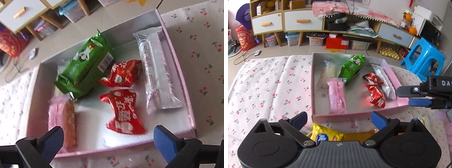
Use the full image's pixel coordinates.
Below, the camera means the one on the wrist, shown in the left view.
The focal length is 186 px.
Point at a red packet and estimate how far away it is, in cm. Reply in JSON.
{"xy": [123, 112], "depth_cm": 21.9}
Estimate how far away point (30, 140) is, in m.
0.090
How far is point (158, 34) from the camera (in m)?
0.271
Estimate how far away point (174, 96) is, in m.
0.212
